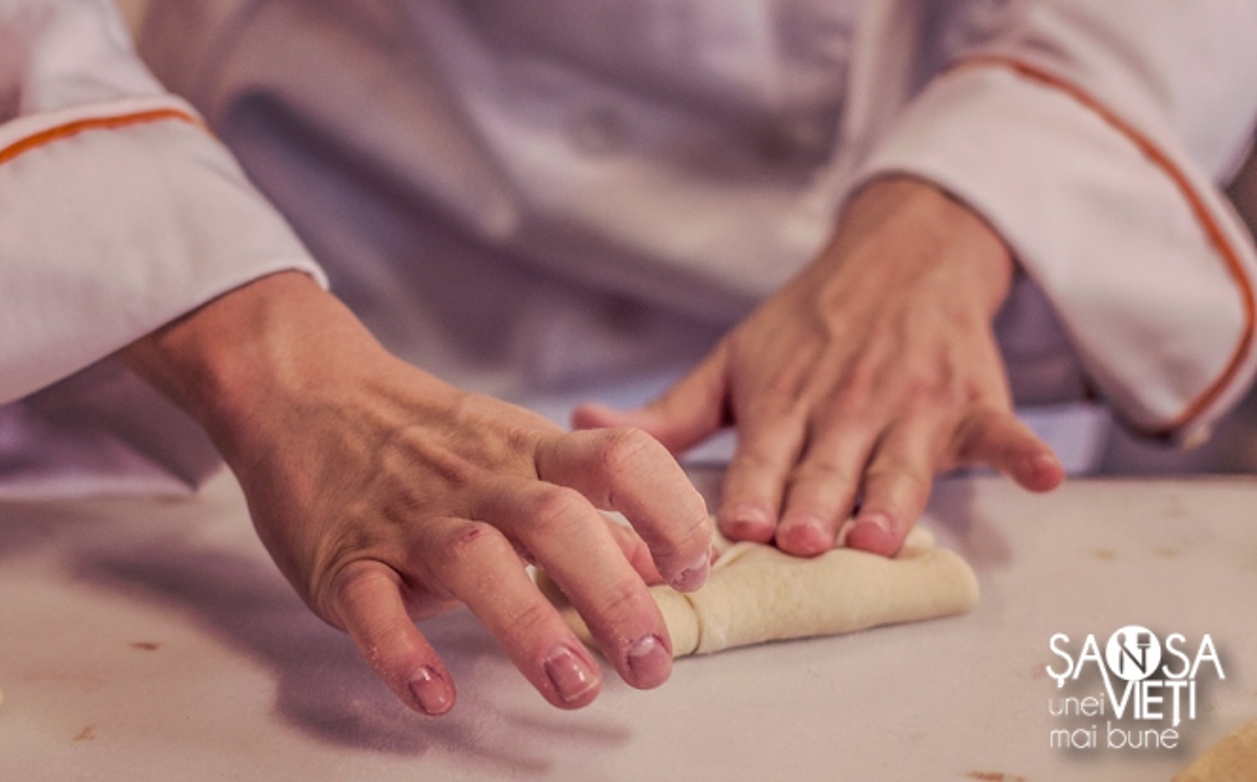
the rolled dough @ [807, 595] → point [708, 152] length: 27 centimetres
point [985, 377] observed depth: 58 centimetres
the rolled dough @ [807, 595] distance from lens: 47 centimetres
depth at point [792, 657]: 46 centimetres
